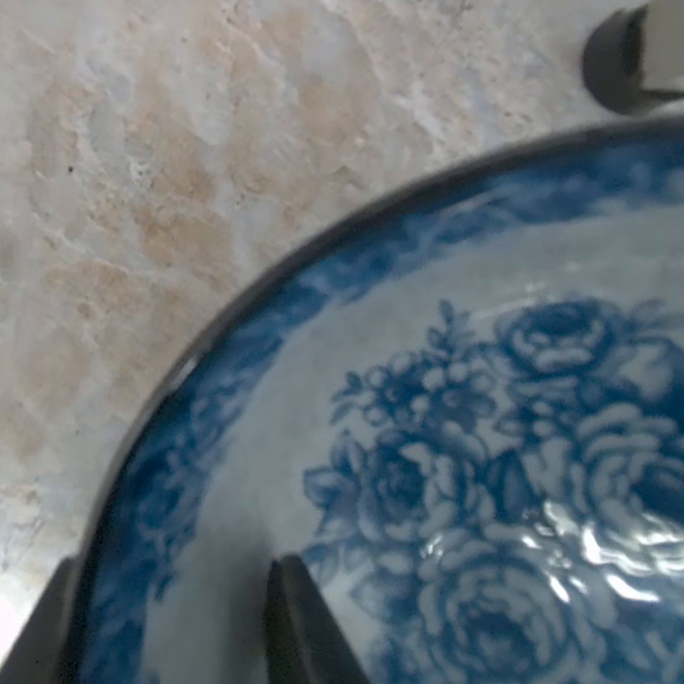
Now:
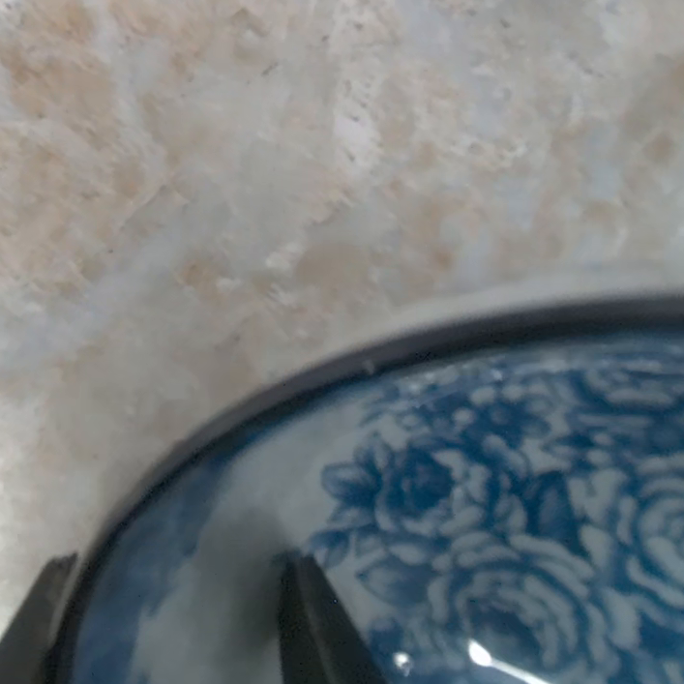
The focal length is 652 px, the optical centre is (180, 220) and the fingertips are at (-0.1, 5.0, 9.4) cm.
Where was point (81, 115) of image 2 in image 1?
[203, 263]
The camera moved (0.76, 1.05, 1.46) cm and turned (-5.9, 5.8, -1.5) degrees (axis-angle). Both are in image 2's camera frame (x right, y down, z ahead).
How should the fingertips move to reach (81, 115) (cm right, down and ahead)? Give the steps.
Same point in image 1: (203, 263)
Lens distortion: small, but non-square pixels can throw off triangulation
Depth ≈ 10.1 cm
Right of the camera = (x - centre x) * depth / focal length = (81 - 180) * 10.1 / 652 = -1.5 cm
Down from the camera = (y - centre y) * depth / focal length = (115 - 220) * 10.1 / 652 = -1.6 cm
From the fingertips = (right, down, depth) - fingertips = (-1.5, -1.6, 10.1) - (-0.1, 5.0, 9.4) = (-1.4, -6.6, 0.7) cm
Would closing now pinch that exact spot? no
